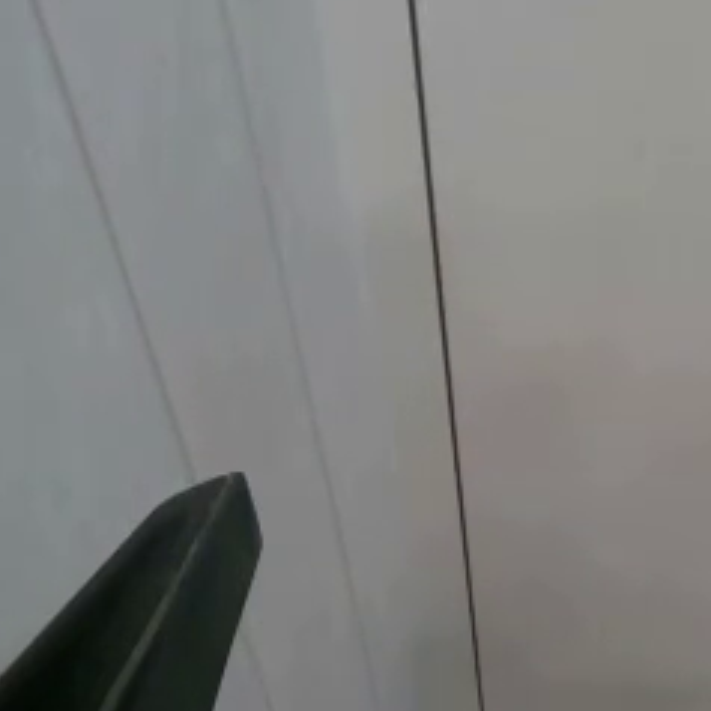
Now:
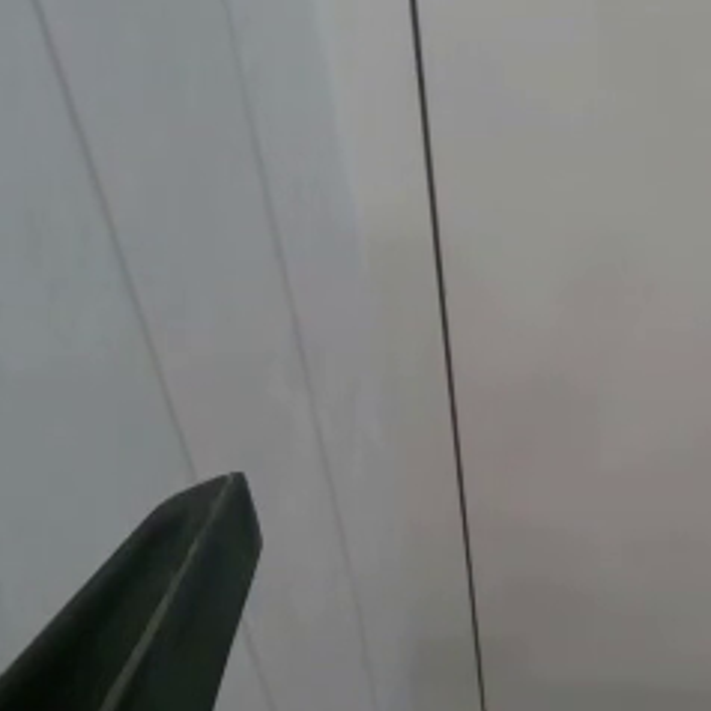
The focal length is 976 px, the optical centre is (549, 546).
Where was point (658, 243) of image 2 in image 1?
[647, 390]
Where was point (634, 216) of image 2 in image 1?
[625, 368]
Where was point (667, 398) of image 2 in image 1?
[657, 515]
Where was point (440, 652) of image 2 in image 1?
out of view
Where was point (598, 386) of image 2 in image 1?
[594, 505]
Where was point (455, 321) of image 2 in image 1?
[464, 452]
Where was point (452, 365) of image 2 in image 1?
[461, 488]
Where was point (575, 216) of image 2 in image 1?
[572, 368]
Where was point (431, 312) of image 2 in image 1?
[442, 444]
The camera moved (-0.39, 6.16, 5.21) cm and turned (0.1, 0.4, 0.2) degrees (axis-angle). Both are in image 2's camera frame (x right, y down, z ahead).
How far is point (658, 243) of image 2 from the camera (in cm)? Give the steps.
In image 1: (647, 390)
Lens distortion: small
Without the rotation = (647, 390) rotated by (-0.1, -0.4, -0.2) degrees = (640, 392)
Parallax in y = 392 - 243 = 149 px
Pixels from centre = 392 - 546 = -154 px
Depth = (focal length * move down - pixels from centre * move ahead) / parallax = (976 * 6.16 - (-154) * 5.21) / 149 = (6012.16 - (-802.34)) / 149 = 6814.5 / 149 = 45.7 cm
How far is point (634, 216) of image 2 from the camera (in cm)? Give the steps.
In image 1: (625, 368)
Lens distortion: small
Without the rotation = (625, 368) rotated by (-0.1, -0.4, -0.2) degrees = (618, 370)
Parallax in y = 370 - 216 = 154 px
Pixels from centre = 370 - 546 = -176 px
Depth = (focal length * move down - pixels from centre * move ahead) / parallax = (976 * 6.16 - (-176) * 5.21) / 154 = (6012.16 - (-916.96)) / 154 = 6929.12 / 154 = 45.0 cm
